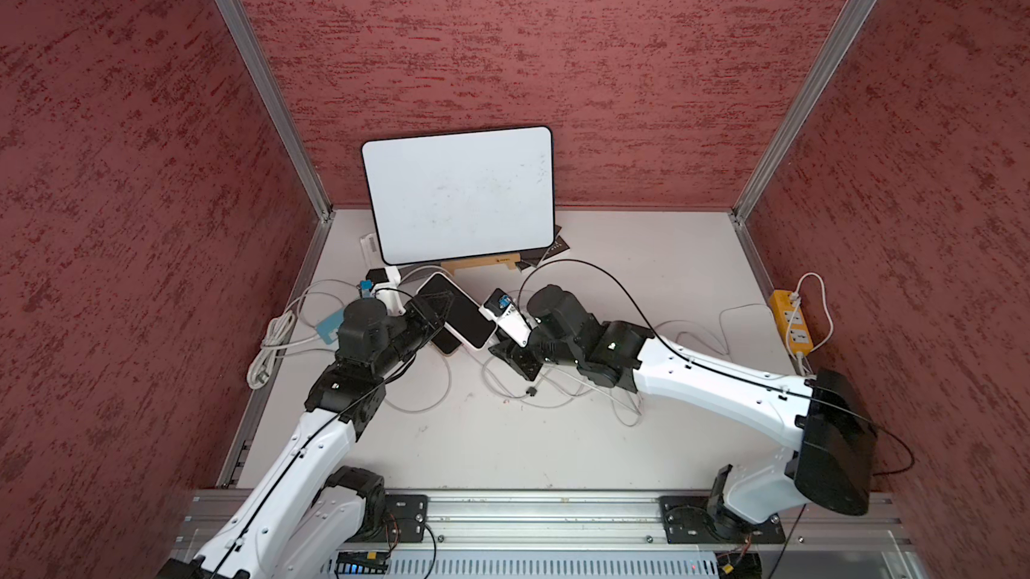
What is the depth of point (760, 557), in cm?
72.5
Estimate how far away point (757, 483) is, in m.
0.568
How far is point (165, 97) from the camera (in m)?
0.701
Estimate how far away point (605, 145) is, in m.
1.108
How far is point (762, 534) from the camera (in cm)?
73.7
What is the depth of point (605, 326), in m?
0.619
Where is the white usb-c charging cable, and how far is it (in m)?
(448, 368), 0.935 m
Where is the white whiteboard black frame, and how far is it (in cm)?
(448, 194), 99.2 cm
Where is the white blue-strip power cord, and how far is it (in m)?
(282, 323), 0.999 m
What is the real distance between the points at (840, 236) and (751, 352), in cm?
29.9
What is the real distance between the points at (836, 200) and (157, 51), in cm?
127.4
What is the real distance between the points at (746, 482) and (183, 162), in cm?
100.3
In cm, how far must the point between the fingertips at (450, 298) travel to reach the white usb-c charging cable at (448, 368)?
23.3
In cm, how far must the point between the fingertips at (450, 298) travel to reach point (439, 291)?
2.6
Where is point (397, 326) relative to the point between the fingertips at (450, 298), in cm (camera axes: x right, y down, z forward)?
-6.8, 3.1, -10.3
